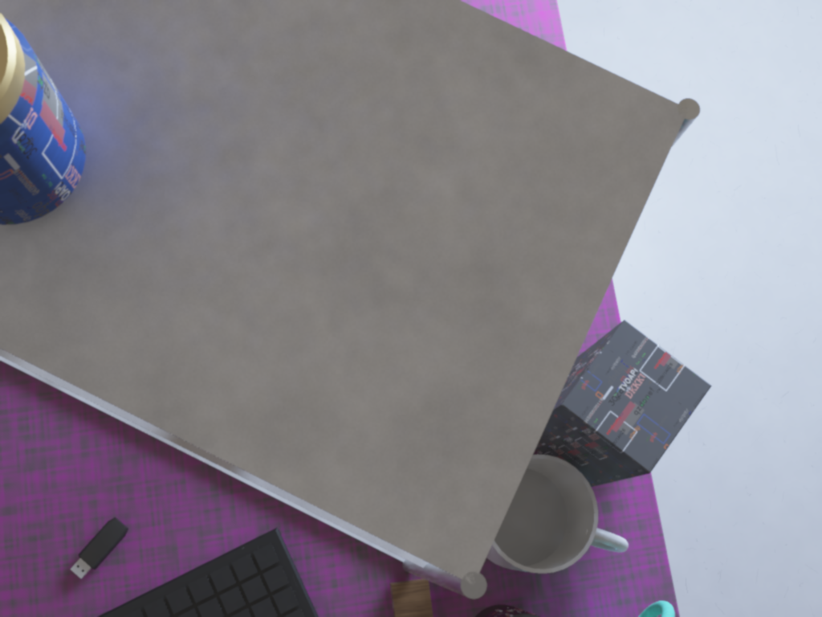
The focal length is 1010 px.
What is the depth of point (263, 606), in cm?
81.6
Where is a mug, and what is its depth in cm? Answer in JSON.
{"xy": [551, 520], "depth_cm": 85.9}
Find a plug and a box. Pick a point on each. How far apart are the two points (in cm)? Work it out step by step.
Plug: pixel (99, 547), depth ≈ 82.4 cm
Box: pixel (620, 407), depth ≈ 69.1 cm
Gap in the image plane ≈ 41.5 cm
Depth gap = 82.4 - 69.1 = 13.3 cm
Straight-line distance = √(gap in the image plane² + depth gap²) = √(41.5² + 13.3²) = 43.6 cm
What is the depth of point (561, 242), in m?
0.470
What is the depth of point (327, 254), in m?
0.461
